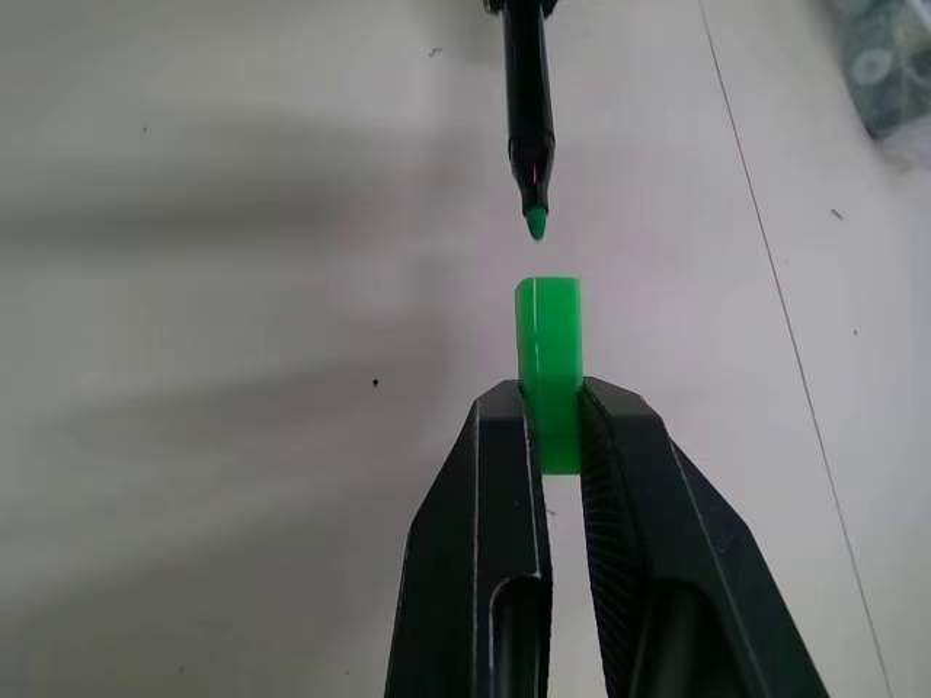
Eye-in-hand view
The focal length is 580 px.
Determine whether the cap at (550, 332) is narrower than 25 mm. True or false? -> True.
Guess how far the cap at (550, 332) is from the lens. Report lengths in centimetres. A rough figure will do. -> 10
